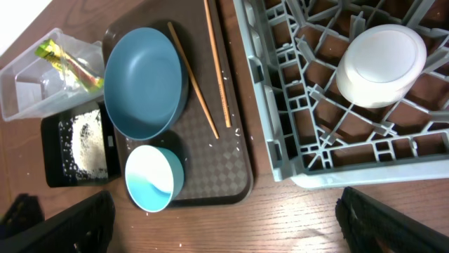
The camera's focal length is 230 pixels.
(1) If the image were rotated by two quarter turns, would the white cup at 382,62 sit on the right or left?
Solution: left
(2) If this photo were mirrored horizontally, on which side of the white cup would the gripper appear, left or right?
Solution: right
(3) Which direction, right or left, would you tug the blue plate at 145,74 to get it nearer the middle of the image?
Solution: right
